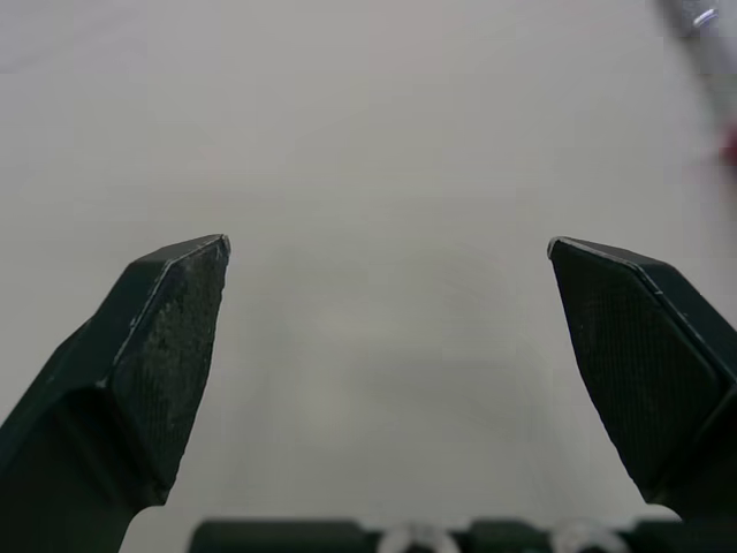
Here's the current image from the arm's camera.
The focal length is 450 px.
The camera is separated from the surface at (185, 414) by 2.9 inches.
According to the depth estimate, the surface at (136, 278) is 2.6 inches from the camera.
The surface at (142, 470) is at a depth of 2.5 inches.
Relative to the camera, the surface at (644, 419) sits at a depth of 2.6 inches.
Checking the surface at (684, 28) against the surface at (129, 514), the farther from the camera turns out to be the surface at (684, 28).
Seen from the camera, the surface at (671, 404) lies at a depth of 2.4 inches.
